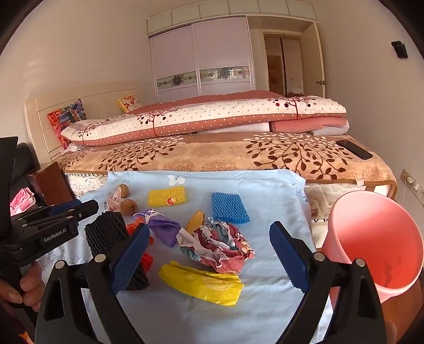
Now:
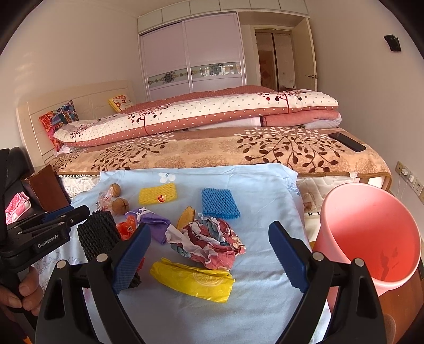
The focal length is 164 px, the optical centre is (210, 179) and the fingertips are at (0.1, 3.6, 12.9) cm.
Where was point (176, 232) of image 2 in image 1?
[188, 236]
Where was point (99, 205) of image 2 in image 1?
[107, 205]
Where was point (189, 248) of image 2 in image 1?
[201, 252]
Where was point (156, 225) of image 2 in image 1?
[165, 228]
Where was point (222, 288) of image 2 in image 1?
[231, 292]
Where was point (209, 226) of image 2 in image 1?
[218, 231]
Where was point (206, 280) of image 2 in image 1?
[215, 284]
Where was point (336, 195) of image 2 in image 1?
[343, 202]
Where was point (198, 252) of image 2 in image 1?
[209, 256]
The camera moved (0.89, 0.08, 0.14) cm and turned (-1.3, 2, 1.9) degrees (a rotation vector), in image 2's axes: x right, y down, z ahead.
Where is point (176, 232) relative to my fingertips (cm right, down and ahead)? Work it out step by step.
Match in image 1: (188, 236)
Lens distortion: small
With the camera's turn undone = (188, 236) rotated by (1.3, -2, -1.9) degrees = (184, 233)
Parallax in x = 184 - 176 = 8 px, too small to triangulate
Depth by eye ≈ 16.7 cm
Right of the camera ≈ -3.6 cm
Down from the camera ≈ 5.7 cm
Offset = (right, down, depth) - fingertips = (-3.6, 5.7, 16.7) - (0.1, 3.6, 12.9) = (-3.7, 2.1, 3.8) cm
Between the fingers? no
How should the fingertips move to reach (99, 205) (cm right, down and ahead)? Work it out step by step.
Match in image 1: (107, 205)
Lens distortion: too large to triangulate
Depth by eye ≈ 24.9 cm
Right of the camera ≈ -20.6 cm
Down from the camera ≈ 4.8 cm
Offset = (right, down, depth) - fingertips = (-20.6, 4.8, 24.9) - (0.1, 3.6, 12.9) = (-20.7, 1.2, 12.0) cm
Between the fingers? no
